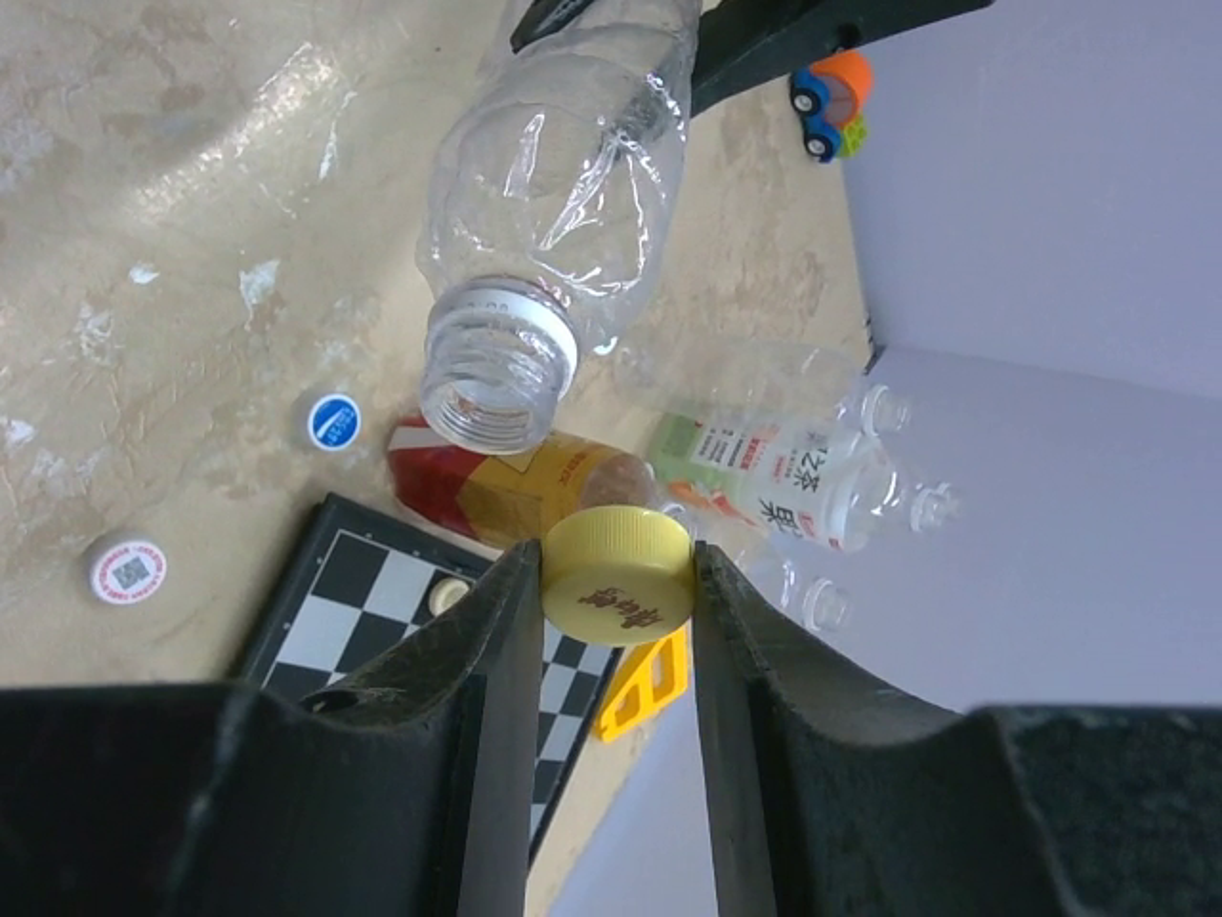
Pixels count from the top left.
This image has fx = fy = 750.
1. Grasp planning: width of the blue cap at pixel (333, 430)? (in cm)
2.5 cm.
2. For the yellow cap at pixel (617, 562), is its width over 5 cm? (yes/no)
No.
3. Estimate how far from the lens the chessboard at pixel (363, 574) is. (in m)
0.401 m.
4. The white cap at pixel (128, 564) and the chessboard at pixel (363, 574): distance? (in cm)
11.2 cm.
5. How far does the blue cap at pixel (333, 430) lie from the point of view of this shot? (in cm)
37.4 cm.
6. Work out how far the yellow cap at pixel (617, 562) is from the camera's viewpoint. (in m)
0.130 m.
